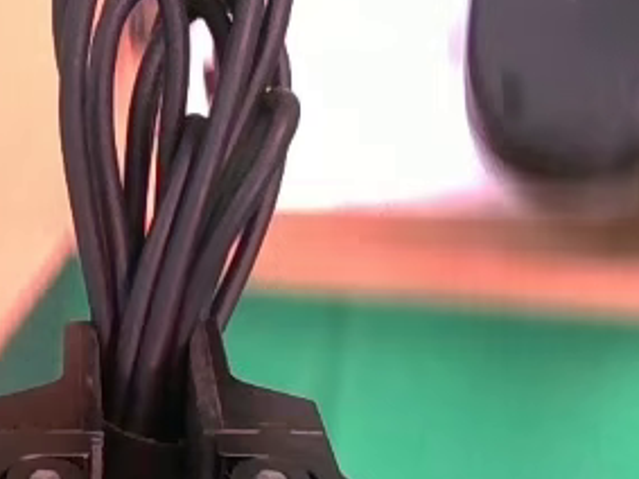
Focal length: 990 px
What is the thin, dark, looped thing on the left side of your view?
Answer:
A bundled black cable
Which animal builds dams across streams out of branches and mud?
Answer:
Beavers build dams across streams out of branches and mud.
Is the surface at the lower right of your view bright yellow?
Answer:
No, it is green.
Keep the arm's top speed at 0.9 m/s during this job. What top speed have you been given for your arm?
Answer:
0.9 m/s
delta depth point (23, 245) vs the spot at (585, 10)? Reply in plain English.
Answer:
The additional distance from the camera to point (23, 245), beyond the spot at (585, 10), is 2.3 inches.
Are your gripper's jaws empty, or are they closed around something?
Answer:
They are closed around something.
